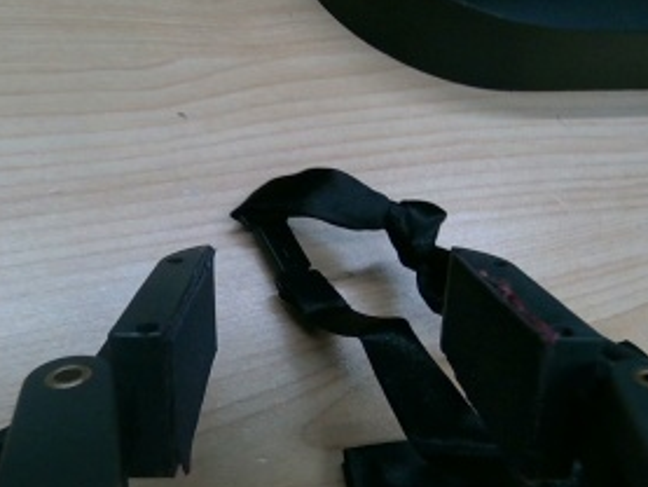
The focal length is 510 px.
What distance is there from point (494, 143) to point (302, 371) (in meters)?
0.114

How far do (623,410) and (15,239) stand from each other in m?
0.135

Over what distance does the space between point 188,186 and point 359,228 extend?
0.053 metres

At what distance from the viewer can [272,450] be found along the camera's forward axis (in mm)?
118

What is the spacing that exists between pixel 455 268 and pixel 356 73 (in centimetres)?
11.6

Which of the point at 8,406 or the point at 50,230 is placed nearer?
the point at 8,406

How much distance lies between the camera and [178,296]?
3.15 inches

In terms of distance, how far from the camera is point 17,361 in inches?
4.43

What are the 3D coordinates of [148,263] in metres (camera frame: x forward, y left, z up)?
(0.134, 0.047, -0.005)

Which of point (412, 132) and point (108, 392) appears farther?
point (412, 132)

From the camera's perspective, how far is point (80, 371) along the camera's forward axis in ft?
0.214

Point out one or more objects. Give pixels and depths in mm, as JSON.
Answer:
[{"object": "looped strap", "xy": [338, 197], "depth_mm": 129}]

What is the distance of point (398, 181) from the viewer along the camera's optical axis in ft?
0.559

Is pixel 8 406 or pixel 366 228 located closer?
pixel 8 406

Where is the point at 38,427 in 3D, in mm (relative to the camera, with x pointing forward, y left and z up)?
(54, 32, -21)

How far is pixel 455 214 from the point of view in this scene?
0.169 m

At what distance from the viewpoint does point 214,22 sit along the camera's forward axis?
18.8 cm

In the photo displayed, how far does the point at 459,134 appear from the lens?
18.9 centimetres
